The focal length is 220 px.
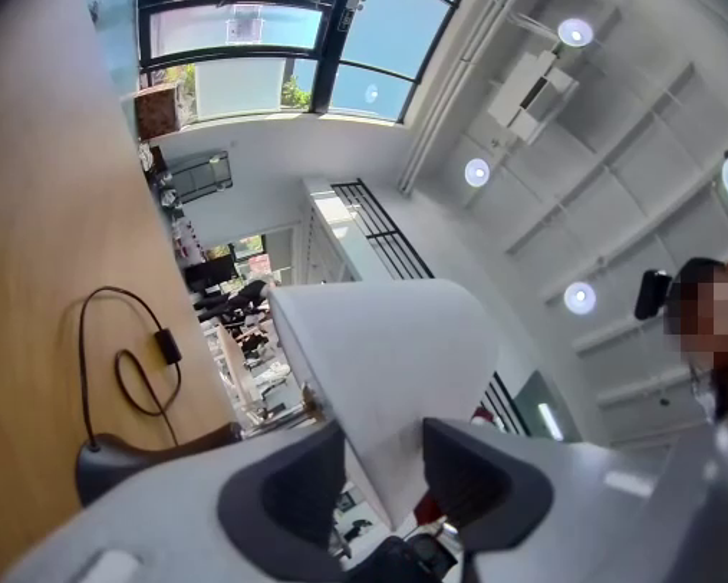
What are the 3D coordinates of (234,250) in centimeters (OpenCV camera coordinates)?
(-277.4, -92.7, 432.4)

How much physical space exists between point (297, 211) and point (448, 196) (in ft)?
11.61

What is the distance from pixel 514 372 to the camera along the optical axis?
9.580 feet

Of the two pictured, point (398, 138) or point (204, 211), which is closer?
point (204, 211)

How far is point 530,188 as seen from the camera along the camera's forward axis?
3.57m

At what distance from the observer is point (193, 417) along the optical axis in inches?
10.66

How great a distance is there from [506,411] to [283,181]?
517.9 cm

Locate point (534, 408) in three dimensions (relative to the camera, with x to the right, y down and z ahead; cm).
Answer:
(327.4, 216.9, 305.7)

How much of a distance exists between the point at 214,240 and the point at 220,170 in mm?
1415

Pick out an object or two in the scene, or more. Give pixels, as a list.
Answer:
- black cord (167, 345)

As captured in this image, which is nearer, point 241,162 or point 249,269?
point 241,162

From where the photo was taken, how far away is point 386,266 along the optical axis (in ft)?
11.23

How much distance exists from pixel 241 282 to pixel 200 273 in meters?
1.63

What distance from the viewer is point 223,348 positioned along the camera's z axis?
2041 mm

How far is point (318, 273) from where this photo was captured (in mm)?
4659

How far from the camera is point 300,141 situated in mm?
3135

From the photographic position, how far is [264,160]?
10.080 feet

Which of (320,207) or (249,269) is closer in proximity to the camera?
(320,207)
